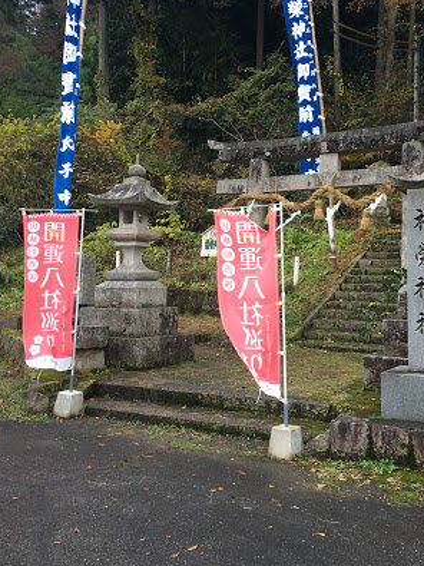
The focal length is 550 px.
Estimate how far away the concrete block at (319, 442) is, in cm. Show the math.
Edges: (324, 431), (324, 455)
Physical span ≈ 21.8 cm
Span in pixels = 455 - 431 = 24 px
Distance = focal length * physical span / span in pixels = 550 * 21.8 / 24 = 499.6 cm
